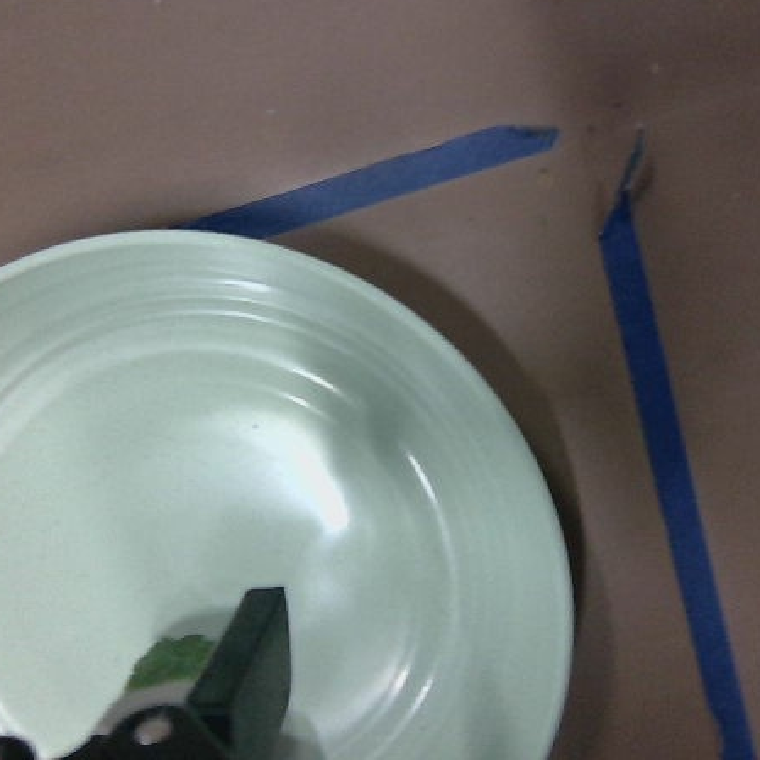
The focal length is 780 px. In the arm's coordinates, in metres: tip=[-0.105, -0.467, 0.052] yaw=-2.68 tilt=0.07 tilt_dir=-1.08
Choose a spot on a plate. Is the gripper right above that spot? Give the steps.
Plate: at (158, 422)
Where the gripper would land: (495, 568)
Gap right in the picture ≈ -0.090 m
Gap up in the picture ≈ 0.039 m
Picture right, in the arm's axes = (cos(yaw), sin(yaw)) = (cos(-2.68), sin(-2.68)) = (-0.895, -0.445)
Picture up, in the arm's axes = (-sin(yaw), cos(yaw)) = (0.445, -0.895)
Move = gap right · picture right + gap up · picture up = -0.090 · (-0.895, -0.445) + 0.039 · (0.445, -0.895) = (0.098, 0.005) m
New position = tip + move = (-0.105, -0.467) + (0.098, 0.005) = (-0.007, -0.462) m
Length of the move = √(0.098² + 0.005²) = 0.098 m
Lined up (within 0.02 m)? 0.098 ≥ 0.02, so no
